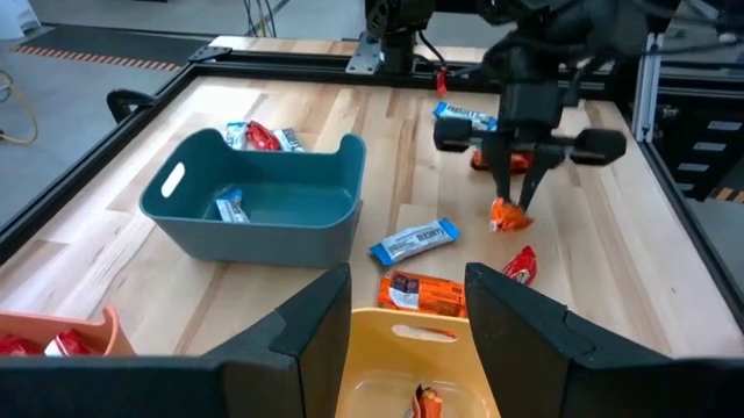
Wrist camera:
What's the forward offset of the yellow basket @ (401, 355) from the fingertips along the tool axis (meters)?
0.138
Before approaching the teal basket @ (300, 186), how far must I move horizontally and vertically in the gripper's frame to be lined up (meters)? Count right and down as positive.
(-0.102, +0.070)
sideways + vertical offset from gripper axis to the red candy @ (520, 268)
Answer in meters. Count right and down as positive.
(+0.126, +0.116)
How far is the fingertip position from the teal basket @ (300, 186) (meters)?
0.364
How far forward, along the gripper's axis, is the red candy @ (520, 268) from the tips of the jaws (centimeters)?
22.0
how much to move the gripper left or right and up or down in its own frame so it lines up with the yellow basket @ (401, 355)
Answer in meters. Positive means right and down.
(+0.010, +0.147)
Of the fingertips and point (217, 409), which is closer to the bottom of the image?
point (217, 409)
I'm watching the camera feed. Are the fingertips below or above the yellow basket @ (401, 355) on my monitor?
above
